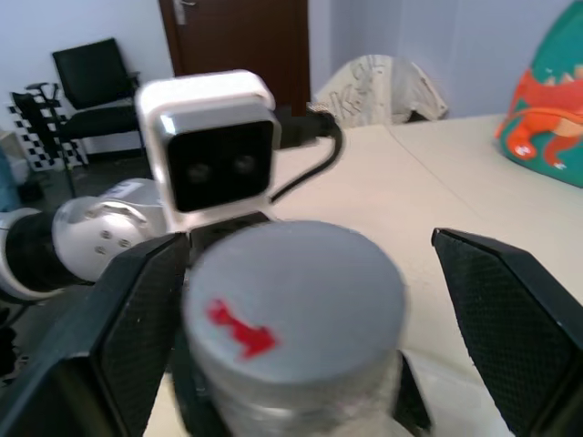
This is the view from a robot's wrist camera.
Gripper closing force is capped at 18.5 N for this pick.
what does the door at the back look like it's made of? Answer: Dark brown wood
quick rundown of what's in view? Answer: A grey-topped cylindrical container, black gripper fingers, a white and black camera-like device on a robot arm, a pale table, a crumpled patterned item, a teal and orange item, a black chair and a door.
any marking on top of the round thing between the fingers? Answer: Yes, there's a small red mark on its grey top.
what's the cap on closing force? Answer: 18.5 N
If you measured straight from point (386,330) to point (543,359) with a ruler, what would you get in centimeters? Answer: About 2.6 cm.
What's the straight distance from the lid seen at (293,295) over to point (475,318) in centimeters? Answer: About 4.2 cm.
